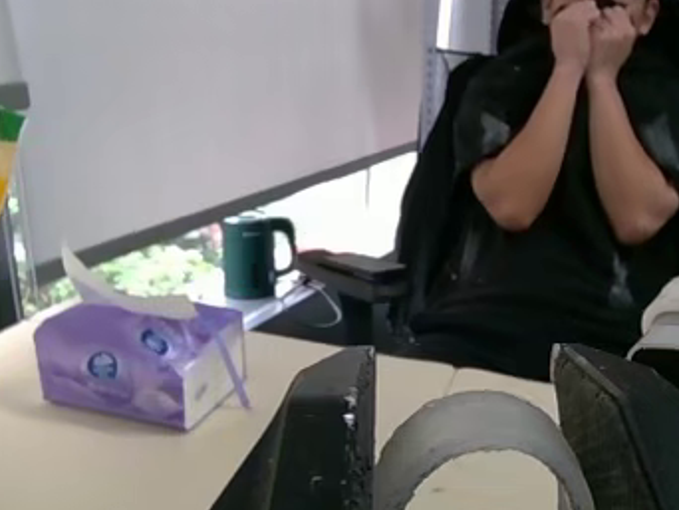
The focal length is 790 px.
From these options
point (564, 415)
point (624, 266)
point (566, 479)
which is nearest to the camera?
point (566, 479)

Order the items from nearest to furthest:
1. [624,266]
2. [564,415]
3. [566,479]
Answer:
[566,479] < [564,415] < [624,266]

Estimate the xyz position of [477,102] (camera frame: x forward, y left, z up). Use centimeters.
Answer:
(118.5, -20.7, 22.7)

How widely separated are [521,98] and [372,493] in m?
1.138

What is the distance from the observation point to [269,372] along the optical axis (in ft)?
2.118

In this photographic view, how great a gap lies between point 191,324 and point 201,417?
0.067m

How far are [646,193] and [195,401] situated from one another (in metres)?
0.771

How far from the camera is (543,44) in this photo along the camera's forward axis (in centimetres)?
116.3

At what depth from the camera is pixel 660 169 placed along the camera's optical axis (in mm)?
1100

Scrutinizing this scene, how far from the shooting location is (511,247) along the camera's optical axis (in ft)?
3.758

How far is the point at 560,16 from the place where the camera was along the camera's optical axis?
1.131 meters

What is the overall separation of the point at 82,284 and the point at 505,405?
513 millimetres

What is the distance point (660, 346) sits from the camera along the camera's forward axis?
0.161 metres

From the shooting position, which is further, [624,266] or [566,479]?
[624,266]

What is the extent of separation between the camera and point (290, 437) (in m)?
0.076

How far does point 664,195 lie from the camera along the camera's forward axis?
1082 mm

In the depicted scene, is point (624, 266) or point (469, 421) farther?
point (624, 266)

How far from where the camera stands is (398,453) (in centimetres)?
8.8

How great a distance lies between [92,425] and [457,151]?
79.0 cm

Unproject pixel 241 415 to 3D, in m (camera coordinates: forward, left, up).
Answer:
(0.573, 0.072, -0.119)

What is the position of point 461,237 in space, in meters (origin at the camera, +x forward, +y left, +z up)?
(1.200, -0.187, 0.025)
